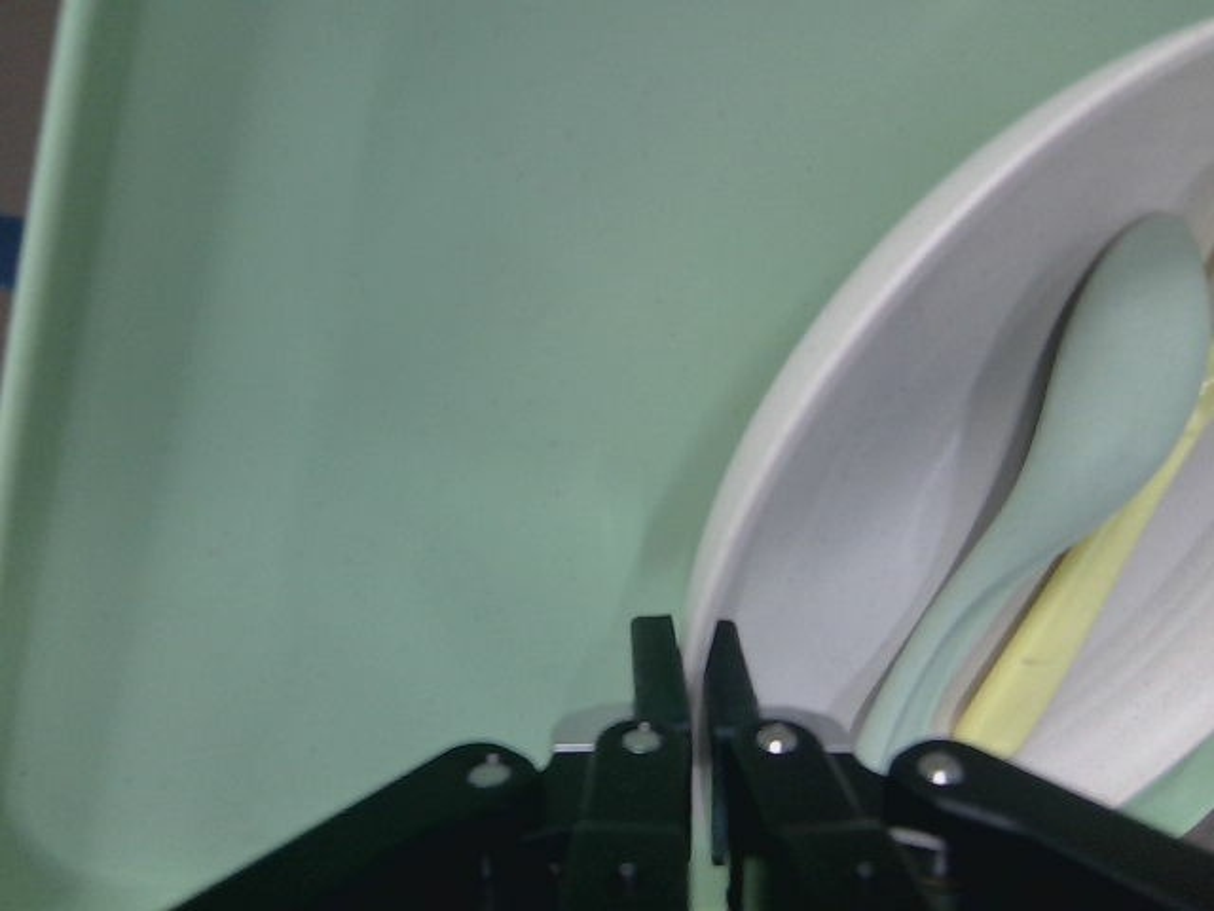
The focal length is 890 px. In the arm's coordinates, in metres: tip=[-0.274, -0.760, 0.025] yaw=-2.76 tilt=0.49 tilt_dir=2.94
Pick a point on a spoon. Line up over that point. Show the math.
Spoon: at (1127, 371)
Spot straight below the gripper: (616, 575)
Gap right in the picture ≈ 0.095 m
Gap up in the picture ≈ 0.041 m
Picture right, in the arm's axes = (cos(yaw), sin(yaw)) = (cos(-2.76), sin(-2.76)) = (-0.928, -0.372)
Picture up, in the arm's axes = (-sin(yaw), cos(yaw)) = (0.372, -0.928)
Move = gap right × picture right + gap up × picture up = 0.095 × (-0.928, -0.372) + 0.041 × (0.372, -0.928) = (-0.073, -0.073) m
New position = tip + move = (-0.274, -0.760) + (-0.073, -0.073) = (-0.347, -0.833) m
Distance to move = √((-0.073)² + (-0.073)²) = 0.103 m
Lined up before the move (within 0.02 m)? 0.103 ≥ 0.02, so no
